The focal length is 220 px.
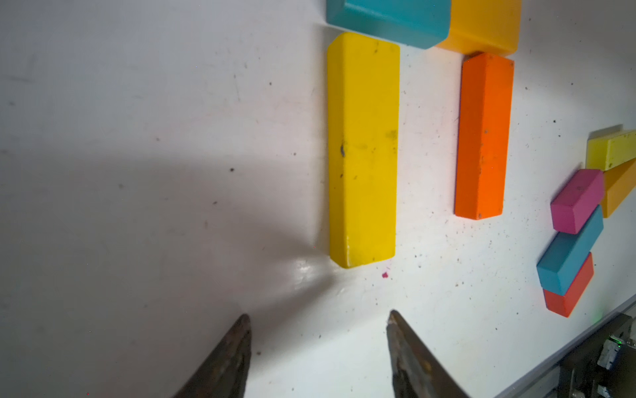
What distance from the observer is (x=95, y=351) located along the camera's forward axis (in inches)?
3.00

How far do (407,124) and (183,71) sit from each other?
0.104 m

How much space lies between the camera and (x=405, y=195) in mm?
125

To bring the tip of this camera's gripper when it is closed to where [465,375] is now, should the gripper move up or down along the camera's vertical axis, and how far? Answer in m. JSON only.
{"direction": "down", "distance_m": 0.080}

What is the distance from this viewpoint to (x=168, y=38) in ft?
0.240

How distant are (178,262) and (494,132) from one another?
0.173 meters

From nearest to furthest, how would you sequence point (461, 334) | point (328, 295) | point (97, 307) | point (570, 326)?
point (97, 307), point (328, 295), point (461, 334), point (570, 326)

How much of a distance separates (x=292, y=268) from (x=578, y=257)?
0.875 ft

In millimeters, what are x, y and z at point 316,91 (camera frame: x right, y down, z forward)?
(0, -42, 96)

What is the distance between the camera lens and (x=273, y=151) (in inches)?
3.62

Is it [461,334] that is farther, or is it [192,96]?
[461,334]

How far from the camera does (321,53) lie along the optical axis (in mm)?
95

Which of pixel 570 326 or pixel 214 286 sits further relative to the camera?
pixel 570 326

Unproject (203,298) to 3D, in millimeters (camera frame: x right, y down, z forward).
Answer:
(-45, 38, 88)

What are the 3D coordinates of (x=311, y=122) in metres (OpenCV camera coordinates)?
(-0.002, -0.030, 0.097)

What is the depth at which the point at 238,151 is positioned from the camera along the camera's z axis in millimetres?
86

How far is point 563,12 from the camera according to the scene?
172 millimetres

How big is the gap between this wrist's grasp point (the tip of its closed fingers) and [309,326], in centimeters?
1.9

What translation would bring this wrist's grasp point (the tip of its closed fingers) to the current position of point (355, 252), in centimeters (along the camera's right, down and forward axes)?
(1.7, -2.7, 0.3)

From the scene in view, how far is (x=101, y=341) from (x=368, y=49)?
0.458ft

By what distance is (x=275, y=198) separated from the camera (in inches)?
3.75

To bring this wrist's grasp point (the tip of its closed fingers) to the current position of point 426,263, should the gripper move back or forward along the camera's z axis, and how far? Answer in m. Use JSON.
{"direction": "forward", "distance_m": 0.043}

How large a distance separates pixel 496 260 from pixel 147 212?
0.223m

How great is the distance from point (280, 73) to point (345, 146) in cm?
3.8

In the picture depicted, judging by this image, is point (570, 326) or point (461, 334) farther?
point (570, 326)

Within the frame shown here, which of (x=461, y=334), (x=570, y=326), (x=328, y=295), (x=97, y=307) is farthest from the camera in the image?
(x=570, y=326)

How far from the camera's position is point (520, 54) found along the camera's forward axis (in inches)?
6.12
